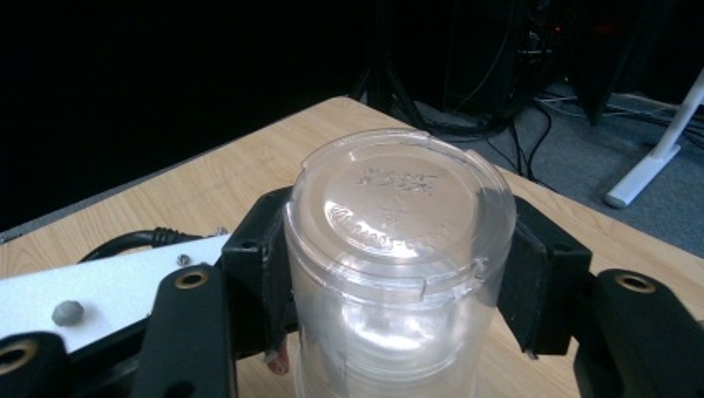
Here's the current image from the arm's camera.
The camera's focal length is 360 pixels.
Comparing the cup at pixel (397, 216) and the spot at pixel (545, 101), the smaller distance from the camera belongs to the cup at pixel (397, 216).
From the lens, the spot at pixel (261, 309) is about 8cm away.
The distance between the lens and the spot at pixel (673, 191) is 127cm.
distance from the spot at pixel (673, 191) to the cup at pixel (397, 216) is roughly 164cm
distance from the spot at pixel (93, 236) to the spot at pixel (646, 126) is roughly 206cm
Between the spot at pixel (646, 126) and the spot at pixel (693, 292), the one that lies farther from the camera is the spot at pixel (646, 126).
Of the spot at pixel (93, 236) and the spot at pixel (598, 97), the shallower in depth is the spot at pixel (93, 236).
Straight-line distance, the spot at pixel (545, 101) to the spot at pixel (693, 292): 175cm.
